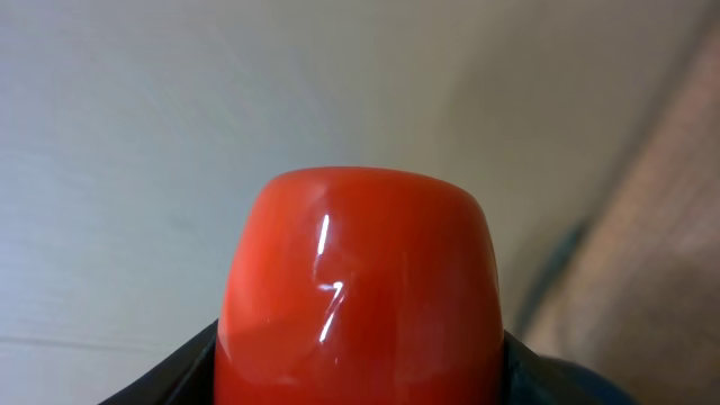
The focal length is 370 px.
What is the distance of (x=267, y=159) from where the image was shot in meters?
0.156

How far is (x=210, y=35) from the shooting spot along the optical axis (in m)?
0.133

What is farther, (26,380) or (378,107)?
(26,380)

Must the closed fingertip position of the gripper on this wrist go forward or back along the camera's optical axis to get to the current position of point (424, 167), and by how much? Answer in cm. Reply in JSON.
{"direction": "forward", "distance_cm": 7.4}

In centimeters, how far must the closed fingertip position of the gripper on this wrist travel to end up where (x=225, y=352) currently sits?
3.6

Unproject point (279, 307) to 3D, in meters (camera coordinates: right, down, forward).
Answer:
(-0.014, 0.019, 0.065)

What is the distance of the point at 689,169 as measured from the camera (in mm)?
154

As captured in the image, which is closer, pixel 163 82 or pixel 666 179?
pixel 163 82

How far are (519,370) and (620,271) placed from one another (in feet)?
0.471

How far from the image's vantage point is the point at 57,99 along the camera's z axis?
13.5 centimetres

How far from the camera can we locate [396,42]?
0.143 metres

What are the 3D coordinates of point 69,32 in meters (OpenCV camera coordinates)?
(-0.101, -0.059, 0.126)

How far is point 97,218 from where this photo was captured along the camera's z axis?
0.158 meters

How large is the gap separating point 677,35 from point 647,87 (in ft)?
0.074

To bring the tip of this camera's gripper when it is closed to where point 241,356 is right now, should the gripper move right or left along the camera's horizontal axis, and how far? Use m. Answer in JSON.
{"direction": "left", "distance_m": 0.021}

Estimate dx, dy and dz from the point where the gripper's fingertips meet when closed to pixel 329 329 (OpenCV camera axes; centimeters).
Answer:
(-0.4, -1.3, -3.3)

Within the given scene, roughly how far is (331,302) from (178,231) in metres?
0.128

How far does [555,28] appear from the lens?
0.494ft

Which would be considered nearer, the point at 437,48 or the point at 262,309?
the point at 262,309

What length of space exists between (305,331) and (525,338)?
208 millimetres

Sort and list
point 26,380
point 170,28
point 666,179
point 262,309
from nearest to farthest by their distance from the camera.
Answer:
1. point 262,309
2. point 170,28
3. point 666,179
4. point 26,380

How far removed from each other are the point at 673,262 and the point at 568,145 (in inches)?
2.59

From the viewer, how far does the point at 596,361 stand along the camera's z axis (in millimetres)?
177

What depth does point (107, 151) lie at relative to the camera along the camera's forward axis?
0.146m

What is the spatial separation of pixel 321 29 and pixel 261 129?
46 millimetres

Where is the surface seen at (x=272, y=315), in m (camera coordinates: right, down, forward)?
(-0.015, 0.020, 0.065)

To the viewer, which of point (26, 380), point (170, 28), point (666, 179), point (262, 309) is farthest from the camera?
point (26, 380)
